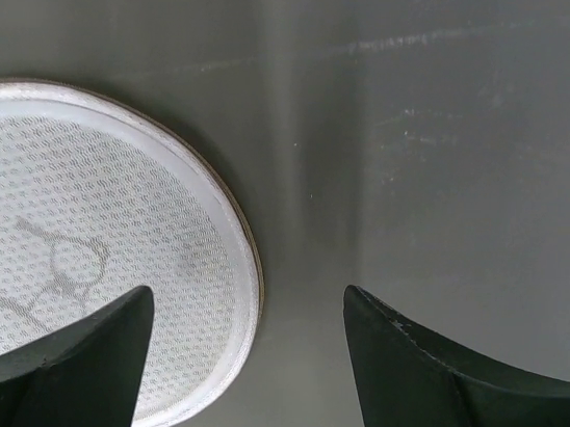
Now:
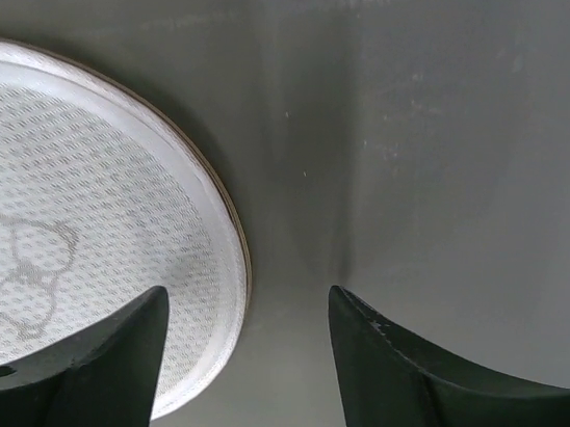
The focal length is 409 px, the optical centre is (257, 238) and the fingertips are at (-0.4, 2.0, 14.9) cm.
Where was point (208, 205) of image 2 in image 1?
[225, 223]
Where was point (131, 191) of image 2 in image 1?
[158, 211]
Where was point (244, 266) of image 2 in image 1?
[257, 279]
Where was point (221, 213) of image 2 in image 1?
[236, 230]
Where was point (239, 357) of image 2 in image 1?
[253, 366]
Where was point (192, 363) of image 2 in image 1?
[209, 371]
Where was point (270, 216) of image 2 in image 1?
[281, 234]
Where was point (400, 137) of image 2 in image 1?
[396, 164]
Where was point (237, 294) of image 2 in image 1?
[251, 305]
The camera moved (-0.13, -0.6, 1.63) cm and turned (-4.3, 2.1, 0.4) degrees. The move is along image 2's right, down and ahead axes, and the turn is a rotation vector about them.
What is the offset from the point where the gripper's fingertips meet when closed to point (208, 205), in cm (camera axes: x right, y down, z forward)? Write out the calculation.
Same point in image 1: (225, 223)
Lens distortion: small
Corrected for the turn = (225, 223) rotated by (4.3, -2.1, -0.4) degrees = (209, 192)
Disparity in y = 192 - 205 = -13 px
Pixels from centre = 192 - 238 = -46 px
Depth = (focal length * move down - pixels from centre * move ahead) / disparity = (409 * (-0.6) - (-46) * 1.63) / (-13) = (-245.4 - (-74.98)) / (-13) = -170.42 / (-13) = 13.1 cm
Right of the camera = (x - centre x) * depth / focal length = (208 - 257) * 13.1 / 409 = -1.6 cm
Down from the camera = (y - centre y) * depth / focal length = (205 - 238) * 13.1 / 409 = -1.1 cm
From the fingertips = (right, down, depth) - fingertips = (-1.6, -1.1, 13.1) - (-0.4, 2.0, 14.9) = (-1.2, -3.1, -1.8) cm
Is that point where the fingertips would close? no
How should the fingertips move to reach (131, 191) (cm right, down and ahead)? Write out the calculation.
Same point in image 1: (158, 211)
Lens distortion: small
Corrected for the turn = (158, 211) rotated by (4.3, -2.1, -0.4) degrees = (141, 180)
Disparity in y = 180 - 191 = -11 px
Pixels from centre = 180 - 238 = -58 px
Depth = (focal length * move down - pixels from centre * move ahead) / disparity = (409 * (-0.6) - (-58) * 1.63) / (-11) = (-245.4 - (-94.54)) / (-11) = -150.86 / (-11) = 13.7 cm
Right of the camera = (x - centre x) * depth / focal length = (131 - 257) * 13.7 / 409 = -4.2 cm
Down from the camera = (y - centre y) * depth / focal length = (191 - 238) * 13.7 / 409 = -1.6 cm
From the fingertips = (right, down, depth) - fingertips = (-4.2, -1.6, 13.7) - (-0.4, 2.0, 14.9) = (-3.8, -3.6, -1.2) cm
Is that point where the fingertips would close? no
